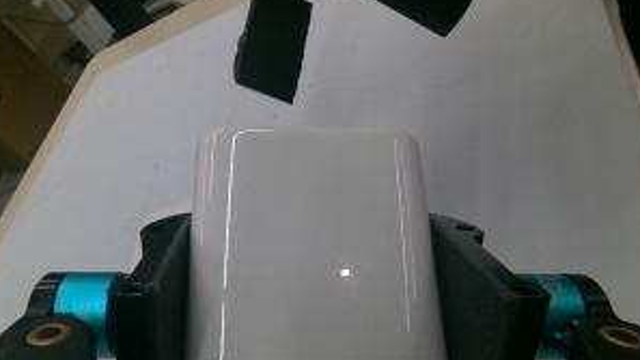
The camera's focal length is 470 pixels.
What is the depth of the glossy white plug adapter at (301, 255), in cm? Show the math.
Real size ≈ 4.4 cm
Endpoints: (192, 255), (432, 255)
Size in pixels = 432 - 192 = 240 px
Distance from the camera = focal length * real size / size in pixels = 470 * 4.4 / 240 = 8.6 cm
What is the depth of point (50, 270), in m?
0.385
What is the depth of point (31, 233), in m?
0.441
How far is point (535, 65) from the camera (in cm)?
24.4
